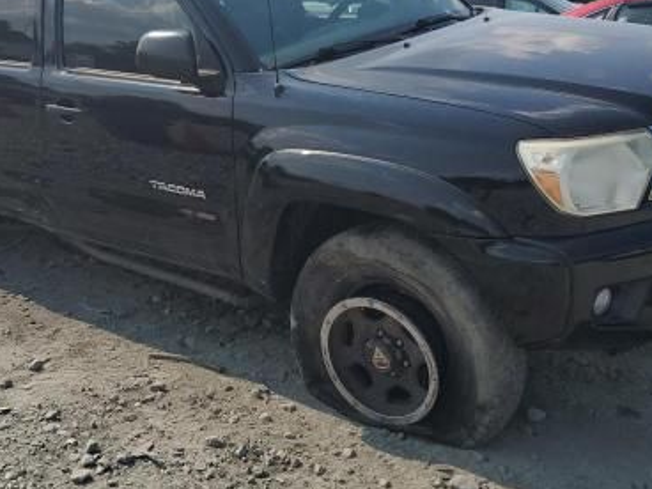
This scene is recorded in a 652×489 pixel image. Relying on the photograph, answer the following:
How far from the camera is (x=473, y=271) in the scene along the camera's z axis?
313cm

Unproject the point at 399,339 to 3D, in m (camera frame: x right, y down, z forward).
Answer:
(0.27, 0.34, 3.44)

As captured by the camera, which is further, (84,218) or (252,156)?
(84,218)

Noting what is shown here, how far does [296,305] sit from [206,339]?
3.09ft

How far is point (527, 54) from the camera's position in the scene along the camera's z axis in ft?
11.7

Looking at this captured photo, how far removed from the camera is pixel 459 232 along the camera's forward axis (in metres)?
3.09

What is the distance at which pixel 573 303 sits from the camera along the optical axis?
3.02m

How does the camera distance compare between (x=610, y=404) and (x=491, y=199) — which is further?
(x=610, y=404)

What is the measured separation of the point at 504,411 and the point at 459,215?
0.78 m

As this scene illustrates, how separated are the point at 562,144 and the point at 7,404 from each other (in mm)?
2474

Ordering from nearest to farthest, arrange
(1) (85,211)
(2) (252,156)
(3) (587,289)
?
1. (3) (587,289)
2. (2) (252,156)
3. (1) (85,211)

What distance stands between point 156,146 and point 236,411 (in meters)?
1.15

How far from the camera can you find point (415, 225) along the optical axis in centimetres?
319

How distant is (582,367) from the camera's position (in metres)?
4.04

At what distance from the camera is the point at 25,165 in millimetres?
4507

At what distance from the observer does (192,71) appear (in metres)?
3.59

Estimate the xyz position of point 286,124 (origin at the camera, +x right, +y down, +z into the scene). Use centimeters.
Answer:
(-15, -44, 343)

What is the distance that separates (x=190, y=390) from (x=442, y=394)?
1147 millimetres

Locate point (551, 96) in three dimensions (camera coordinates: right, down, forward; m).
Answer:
(0.75, -0.49, 3.14)

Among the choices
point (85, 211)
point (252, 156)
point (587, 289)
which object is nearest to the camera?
point (587, 289)

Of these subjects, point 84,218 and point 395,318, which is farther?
point 84,218

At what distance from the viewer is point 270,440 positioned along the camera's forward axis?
3589 millimetres

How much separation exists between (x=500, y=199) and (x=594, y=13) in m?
6.92
